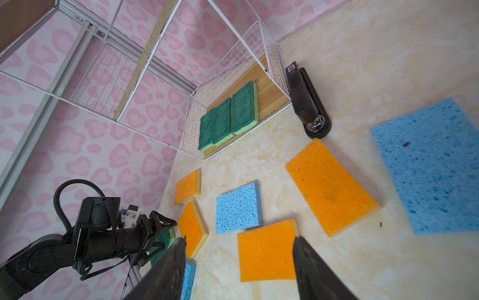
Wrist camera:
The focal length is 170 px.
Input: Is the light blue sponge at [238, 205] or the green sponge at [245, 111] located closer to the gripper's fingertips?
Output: the light blue sponge
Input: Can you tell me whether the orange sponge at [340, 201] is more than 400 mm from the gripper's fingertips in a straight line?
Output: no
